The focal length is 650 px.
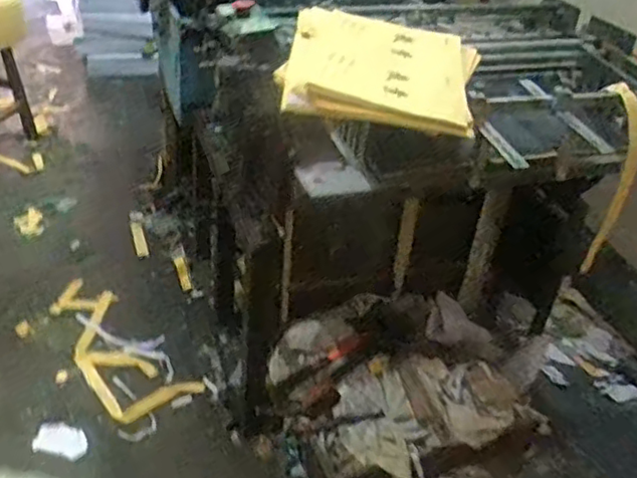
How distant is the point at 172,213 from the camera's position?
2.61 m

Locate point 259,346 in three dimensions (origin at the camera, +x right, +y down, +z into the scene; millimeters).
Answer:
(-149, 272, 1654)

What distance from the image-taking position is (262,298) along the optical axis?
1.62 m

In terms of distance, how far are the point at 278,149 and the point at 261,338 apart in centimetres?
57.9

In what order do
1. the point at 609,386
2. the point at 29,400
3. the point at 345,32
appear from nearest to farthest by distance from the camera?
1. the point at 345,32
2. the point at 29,400
3. the point at 609,386

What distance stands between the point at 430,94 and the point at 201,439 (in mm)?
1082

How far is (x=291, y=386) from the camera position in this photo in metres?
1.64

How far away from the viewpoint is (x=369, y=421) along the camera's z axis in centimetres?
162.5

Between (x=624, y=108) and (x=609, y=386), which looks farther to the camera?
(x=609, y=386)

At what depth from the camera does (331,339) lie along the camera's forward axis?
1.69 metres

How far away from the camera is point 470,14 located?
5.728 feet

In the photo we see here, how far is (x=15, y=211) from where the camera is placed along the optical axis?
265.7 cm

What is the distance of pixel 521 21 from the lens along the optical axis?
1.67 m

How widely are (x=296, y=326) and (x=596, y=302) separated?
3.728 ft

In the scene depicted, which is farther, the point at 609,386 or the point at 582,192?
the point at 609,386

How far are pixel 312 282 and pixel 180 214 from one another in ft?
3.37

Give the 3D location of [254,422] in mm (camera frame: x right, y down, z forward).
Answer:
(-163, 464, 1663)

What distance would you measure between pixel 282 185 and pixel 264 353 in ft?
1.76

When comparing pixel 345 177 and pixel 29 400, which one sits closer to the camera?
pixel 345 177

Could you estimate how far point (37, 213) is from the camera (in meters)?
2.57

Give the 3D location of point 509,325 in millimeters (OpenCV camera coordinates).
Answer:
(585, 265, 2050)

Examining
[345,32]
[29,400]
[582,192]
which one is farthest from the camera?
[29,400]

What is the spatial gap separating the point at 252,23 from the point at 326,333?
0.82 metres
